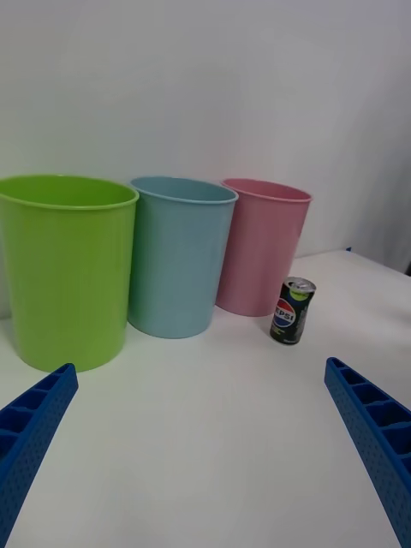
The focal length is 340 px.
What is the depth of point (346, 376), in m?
0.136
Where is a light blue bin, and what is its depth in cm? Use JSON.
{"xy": [178, 253], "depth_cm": 46.1}
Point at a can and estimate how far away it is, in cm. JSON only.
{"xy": [292, 310], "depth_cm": 52.8}
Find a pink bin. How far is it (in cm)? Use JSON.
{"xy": [261, 245], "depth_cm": 57.0}
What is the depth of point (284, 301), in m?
0.535
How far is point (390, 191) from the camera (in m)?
1.099
